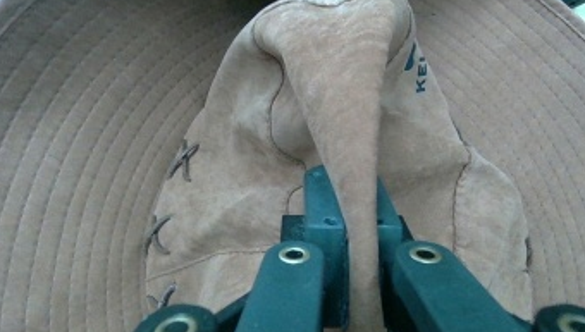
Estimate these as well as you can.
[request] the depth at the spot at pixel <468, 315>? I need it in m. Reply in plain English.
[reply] The spot at pixel <468, 315> has a depth from the camera of 0.058 m.
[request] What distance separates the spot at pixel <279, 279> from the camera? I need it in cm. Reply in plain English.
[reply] The distance from the camera to the spot at pixel <279, 279> is 6.8 cm.
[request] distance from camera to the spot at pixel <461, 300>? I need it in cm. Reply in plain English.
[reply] The estimated depth of the spot at pixel <461, 300> from the camera is 6.1 cm.
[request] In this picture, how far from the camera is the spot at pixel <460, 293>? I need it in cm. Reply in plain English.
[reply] The camera is separated from the spot at pixel <460, 293> by 6.3 cm.
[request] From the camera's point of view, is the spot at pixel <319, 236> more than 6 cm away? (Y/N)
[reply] Y
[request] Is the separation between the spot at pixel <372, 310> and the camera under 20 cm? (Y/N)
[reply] Y
